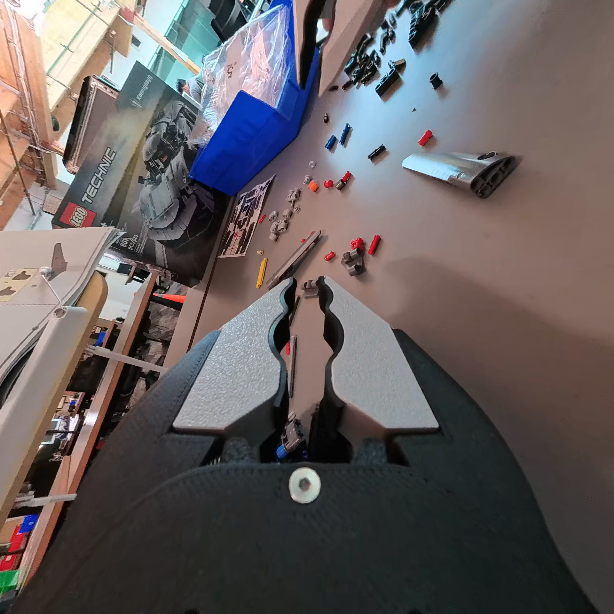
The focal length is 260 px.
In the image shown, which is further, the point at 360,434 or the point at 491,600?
the point at 360,434

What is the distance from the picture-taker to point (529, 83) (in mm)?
152

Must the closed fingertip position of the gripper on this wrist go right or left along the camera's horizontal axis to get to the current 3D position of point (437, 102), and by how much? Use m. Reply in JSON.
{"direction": "right", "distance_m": 0.104}

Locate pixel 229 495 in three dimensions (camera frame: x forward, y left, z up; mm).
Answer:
(48, 14, -35)

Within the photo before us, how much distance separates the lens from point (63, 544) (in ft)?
0.149

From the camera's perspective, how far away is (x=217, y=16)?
64.90 inches

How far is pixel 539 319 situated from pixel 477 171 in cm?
8.5

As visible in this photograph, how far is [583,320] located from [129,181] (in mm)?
663

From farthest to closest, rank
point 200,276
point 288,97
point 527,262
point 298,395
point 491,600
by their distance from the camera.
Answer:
point 200,276 > point 288,97 > point 298,395 > point 527,262 > point 491,600

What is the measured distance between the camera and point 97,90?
2.218 feet

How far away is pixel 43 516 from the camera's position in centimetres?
141.8

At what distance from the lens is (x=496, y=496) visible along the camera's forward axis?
5.1 centimetres

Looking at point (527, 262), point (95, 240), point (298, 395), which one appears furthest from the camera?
point (95, 240)

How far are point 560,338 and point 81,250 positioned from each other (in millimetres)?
464

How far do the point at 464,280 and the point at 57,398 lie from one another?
363mm

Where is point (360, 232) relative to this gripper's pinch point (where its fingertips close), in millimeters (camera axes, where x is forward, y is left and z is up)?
(71, -46, 49)

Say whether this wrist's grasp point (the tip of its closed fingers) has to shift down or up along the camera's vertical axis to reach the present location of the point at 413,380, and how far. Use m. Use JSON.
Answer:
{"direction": "down", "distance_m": 0.037}

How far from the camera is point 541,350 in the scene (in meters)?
0.109

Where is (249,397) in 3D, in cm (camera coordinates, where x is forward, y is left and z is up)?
(7.0, 1.6, -2.5)

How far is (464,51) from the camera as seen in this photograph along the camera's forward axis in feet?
0.659

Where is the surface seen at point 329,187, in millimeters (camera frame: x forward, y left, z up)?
(289, -25, 134)

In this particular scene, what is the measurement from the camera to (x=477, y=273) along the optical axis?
0.139m

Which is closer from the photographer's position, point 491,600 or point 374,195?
point 491,600

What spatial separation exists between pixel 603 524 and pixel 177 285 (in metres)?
5.028

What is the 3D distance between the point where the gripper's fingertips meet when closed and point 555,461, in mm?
130

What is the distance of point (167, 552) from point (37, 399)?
0.300 meters

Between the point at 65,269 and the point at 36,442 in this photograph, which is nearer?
the point at 36,442
